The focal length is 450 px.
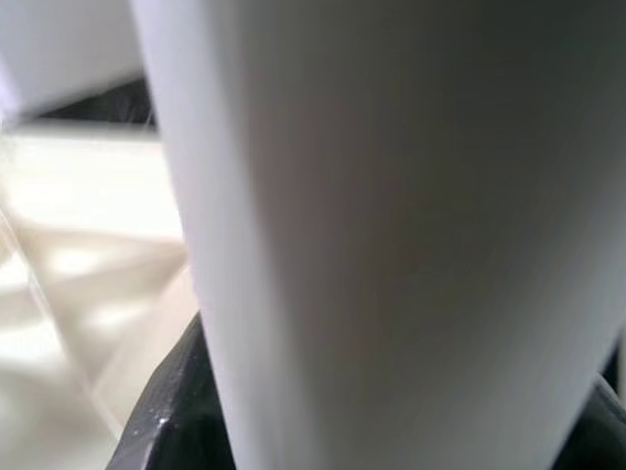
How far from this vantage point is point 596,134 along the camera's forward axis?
4.4 cm

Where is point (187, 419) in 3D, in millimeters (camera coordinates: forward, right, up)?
(61, -17, -25)

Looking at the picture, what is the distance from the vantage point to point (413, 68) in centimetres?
4.2

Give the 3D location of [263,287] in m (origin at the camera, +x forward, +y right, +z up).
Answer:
(0.055, -0.006, -0.006)

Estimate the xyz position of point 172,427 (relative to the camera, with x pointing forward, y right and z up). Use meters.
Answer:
(0.059, -0.019, -0.026)

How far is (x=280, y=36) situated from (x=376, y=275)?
0.087 ft

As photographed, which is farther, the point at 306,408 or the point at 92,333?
the point at 92,333

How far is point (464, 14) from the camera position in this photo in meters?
0.040

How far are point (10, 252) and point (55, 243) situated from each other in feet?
0.091

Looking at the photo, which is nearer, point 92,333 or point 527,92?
point 527,92

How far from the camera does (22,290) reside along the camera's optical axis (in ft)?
0.901

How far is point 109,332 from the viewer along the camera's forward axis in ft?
0.801

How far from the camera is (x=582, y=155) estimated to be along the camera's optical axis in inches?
1.77

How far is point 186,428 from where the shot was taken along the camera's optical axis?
0.061 meters

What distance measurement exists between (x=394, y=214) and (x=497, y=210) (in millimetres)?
11

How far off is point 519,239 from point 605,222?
10mm

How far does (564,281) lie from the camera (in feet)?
0.168

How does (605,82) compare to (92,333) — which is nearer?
(605,82)

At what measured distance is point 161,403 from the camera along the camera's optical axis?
6.2 centimetres

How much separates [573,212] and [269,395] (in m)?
0.043
